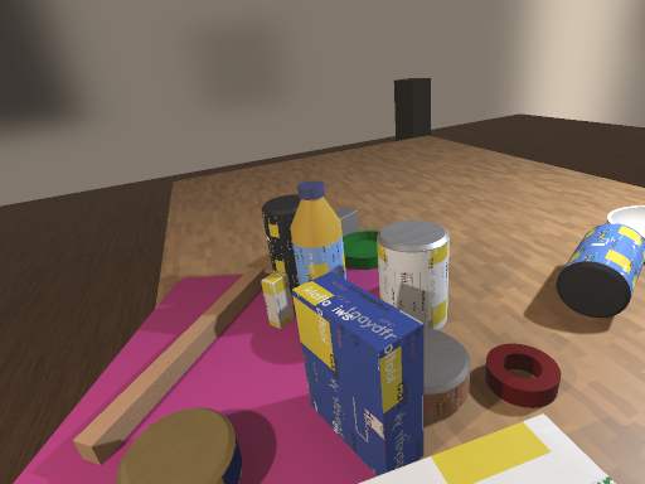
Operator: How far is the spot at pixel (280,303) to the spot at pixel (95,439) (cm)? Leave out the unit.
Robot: 21.2
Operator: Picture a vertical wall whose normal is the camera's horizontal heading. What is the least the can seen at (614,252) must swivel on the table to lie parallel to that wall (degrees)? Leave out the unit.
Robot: 47
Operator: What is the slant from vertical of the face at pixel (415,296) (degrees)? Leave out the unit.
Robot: 0
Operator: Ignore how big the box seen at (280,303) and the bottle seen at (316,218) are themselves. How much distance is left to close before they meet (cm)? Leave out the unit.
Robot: 1.6
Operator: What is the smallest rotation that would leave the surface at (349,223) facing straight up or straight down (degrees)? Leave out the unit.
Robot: 89
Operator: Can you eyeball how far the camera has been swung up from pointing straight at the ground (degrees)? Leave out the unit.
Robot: 65
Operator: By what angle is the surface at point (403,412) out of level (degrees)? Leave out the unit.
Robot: 90
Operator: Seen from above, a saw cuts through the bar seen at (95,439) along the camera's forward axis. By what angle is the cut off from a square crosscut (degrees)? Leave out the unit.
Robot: 70
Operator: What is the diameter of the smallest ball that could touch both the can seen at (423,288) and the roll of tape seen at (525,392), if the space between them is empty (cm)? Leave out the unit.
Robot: 6.2
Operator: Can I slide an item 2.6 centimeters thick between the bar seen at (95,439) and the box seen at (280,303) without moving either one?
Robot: Yes.
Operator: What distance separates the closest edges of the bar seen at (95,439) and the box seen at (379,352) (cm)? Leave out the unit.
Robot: 14.8
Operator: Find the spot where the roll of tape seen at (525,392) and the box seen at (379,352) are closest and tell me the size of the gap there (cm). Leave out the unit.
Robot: 9.2
